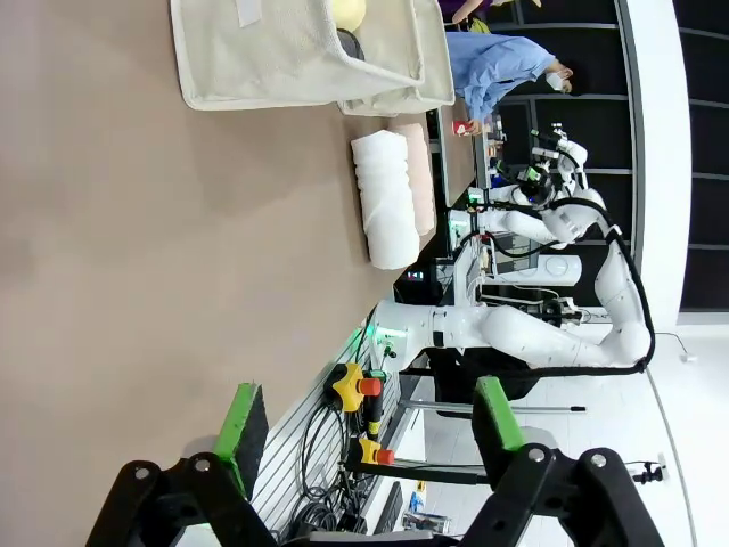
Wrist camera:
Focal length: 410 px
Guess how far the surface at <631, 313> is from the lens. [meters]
~0.891 m
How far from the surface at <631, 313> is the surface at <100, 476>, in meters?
~1.091 m
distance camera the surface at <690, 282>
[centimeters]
~326.5 cm
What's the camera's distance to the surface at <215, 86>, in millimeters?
~285 mm
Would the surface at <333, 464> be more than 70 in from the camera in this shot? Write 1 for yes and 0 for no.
0
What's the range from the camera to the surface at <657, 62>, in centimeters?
~280.0 cm
